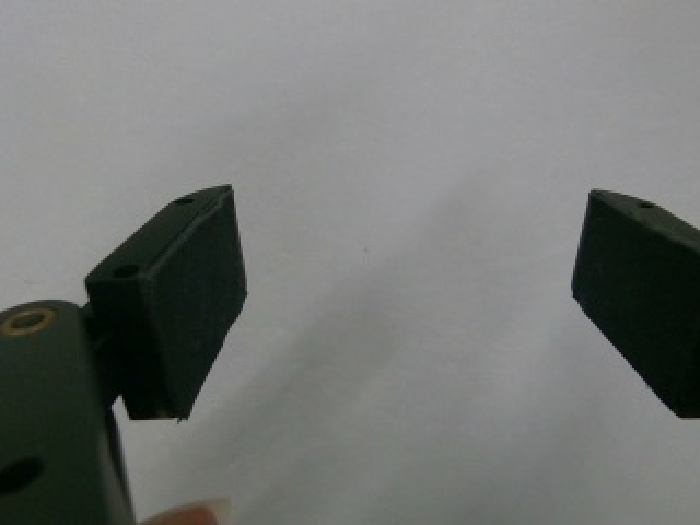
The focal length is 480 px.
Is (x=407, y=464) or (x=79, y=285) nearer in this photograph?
(x=407, y=464)

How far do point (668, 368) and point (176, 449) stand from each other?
0.12 metres

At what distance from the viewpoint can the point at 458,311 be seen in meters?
0.14

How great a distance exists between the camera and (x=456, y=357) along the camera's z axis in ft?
0.45

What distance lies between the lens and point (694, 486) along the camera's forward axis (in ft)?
0.40

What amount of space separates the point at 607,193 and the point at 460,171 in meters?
0.07

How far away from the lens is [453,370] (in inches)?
5.39

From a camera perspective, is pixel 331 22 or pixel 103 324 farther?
pixel 331 22

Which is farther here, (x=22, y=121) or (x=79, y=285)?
(x=22, y=121)

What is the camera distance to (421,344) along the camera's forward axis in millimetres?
140

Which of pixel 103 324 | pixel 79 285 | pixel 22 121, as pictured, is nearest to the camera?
pixel 103 324

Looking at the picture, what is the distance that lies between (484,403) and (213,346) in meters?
0.08

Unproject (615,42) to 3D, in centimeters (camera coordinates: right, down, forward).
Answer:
(10.4, -8.6, 17.7)

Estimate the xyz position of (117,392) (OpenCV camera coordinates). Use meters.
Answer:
(-0.038, 0.021, 0.080)

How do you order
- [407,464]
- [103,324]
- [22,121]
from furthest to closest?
[22,121] → [407,464] → [103,324]

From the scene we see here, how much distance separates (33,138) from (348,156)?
111 mm

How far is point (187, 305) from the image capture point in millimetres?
84

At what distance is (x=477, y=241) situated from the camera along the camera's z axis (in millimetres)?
151

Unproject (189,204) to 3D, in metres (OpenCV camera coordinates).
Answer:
(-0.033, -0.012, 0.099)

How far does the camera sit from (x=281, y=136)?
16.8cm

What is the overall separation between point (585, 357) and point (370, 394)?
0.07 m

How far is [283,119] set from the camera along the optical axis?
171 millimetres

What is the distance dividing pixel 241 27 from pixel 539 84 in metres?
0.12
